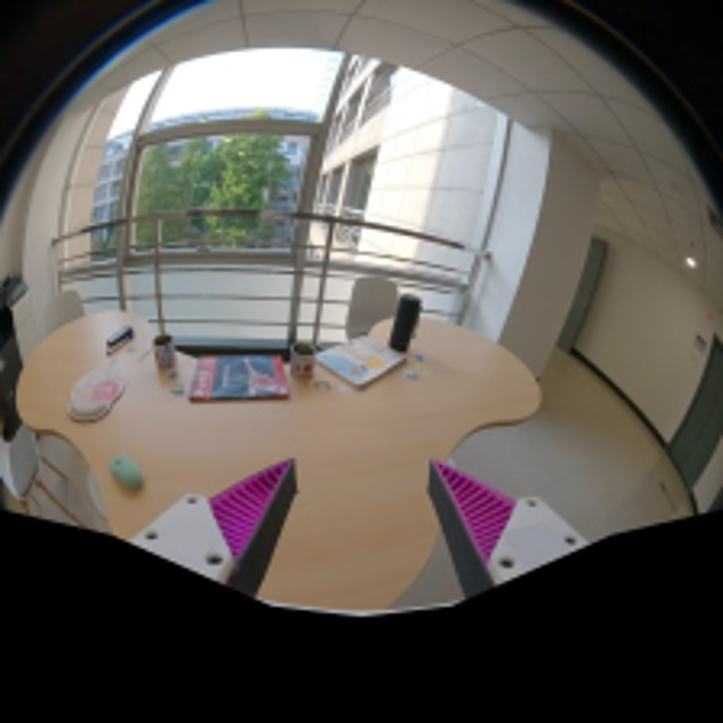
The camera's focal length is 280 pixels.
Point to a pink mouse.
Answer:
I can't spot any pink mouse.
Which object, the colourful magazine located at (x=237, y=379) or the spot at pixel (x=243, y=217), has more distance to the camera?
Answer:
It's the spot at pixel (x=243, y=217).
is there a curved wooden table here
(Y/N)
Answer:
Y
